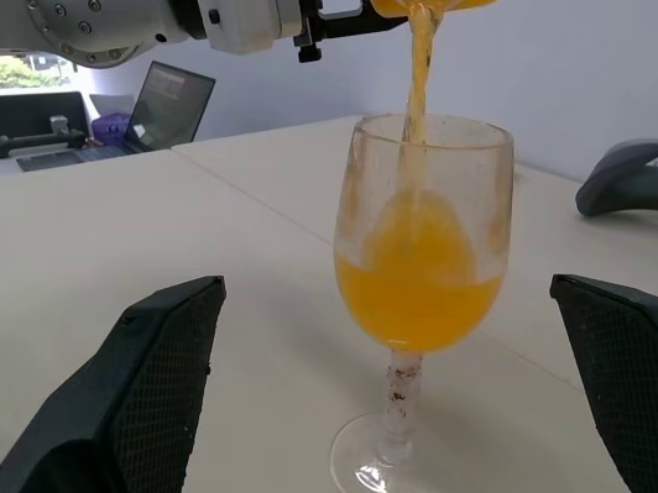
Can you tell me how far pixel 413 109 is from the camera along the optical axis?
184mm

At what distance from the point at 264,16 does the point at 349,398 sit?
0.209 meters

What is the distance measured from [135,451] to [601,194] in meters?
0.559

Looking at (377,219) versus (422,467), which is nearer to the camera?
(377,219)

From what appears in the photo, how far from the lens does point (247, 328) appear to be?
348 mm

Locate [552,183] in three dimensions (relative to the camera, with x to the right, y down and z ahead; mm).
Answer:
(290, -82, 626)

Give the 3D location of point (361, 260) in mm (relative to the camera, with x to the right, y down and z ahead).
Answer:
(12, 5, 178)

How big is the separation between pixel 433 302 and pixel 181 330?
110mm

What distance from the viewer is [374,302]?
7.09 inches

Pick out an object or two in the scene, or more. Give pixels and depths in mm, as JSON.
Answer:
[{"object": "drink", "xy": [419, 67], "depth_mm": 179}]

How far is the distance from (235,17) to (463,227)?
0.120 m

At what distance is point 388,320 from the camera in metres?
0.181

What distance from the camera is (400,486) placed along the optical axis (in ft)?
0.784

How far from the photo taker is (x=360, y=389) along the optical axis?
0.971ft

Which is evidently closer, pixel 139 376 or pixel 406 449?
pixel 139 376

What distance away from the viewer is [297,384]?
299 millimetres

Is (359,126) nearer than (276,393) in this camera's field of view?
Yes

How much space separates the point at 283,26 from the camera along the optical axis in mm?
200
